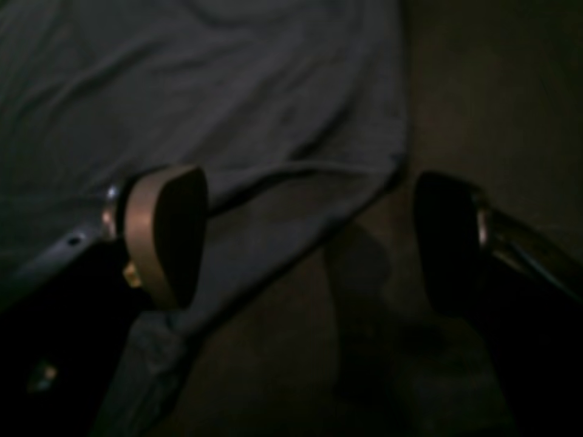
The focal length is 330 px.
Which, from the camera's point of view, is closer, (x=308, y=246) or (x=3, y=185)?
(x=308, y=246)

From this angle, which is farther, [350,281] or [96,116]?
[96,116]

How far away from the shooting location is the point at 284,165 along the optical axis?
0.20 m

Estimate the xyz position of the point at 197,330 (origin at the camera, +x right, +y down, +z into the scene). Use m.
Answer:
(-0.062, 0.074, 0.222)

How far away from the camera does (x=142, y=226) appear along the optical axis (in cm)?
7.2

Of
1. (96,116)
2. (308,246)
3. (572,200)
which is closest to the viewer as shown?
(572,200)

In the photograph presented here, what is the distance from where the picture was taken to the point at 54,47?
13.17 inches

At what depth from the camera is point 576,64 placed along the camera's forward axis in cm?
14.1

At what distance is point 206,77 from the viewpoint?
0.779ft

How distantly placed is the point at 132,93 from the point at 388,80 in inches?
8.14

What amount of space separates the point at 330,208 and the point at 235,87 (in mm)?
107

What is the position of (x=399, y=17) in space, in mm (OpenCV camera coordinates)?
(59, -109, 177)

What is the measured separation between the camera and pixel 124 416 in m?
0.25

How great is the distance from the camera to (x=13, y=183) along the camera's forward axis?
34.9 centimetres

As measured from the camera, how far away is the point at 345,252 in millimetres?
184

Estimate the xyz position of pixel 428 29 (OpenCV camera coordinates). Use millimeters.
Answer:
(72, -100, 171)

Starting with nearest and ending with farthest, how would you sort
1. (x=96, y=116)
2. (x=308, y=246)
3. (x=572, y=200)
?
(x=572, y=200)
(x=308, y=246)
(x=96, y=116)

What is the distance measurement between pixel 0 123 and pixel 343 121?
398 millimetres

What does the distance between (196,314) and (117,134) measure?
0.545ft

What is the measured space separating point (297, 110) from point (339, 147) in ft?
0.12

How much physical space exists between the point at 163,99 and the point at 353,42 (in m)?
0.15

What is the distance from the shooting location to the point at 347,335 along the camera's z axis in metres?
0.18

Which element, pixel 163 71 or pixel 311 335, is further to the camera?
pixel 163 71
